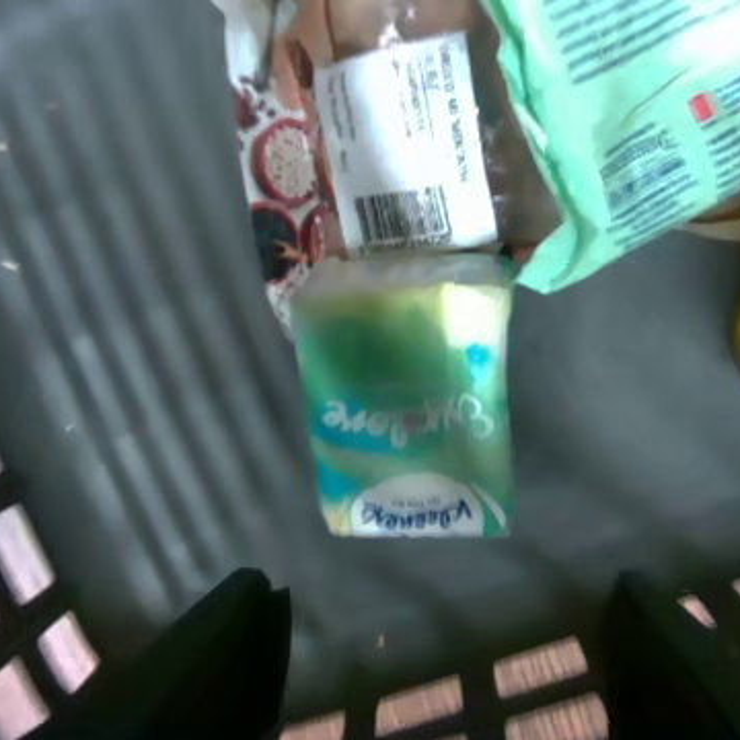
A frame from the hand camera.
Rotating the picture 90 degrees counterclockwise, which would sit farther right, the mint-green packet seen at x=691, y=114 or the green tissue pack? The green tissue pack
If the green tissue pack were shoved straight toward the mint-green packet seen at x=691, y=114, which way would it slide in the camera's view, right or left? Right
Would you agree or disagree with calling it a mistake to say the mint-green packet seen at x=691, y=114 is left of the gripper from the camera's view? Agree
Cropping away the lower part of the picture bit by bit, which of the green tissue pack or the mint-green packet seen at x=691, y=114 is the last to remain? The mint-green packet
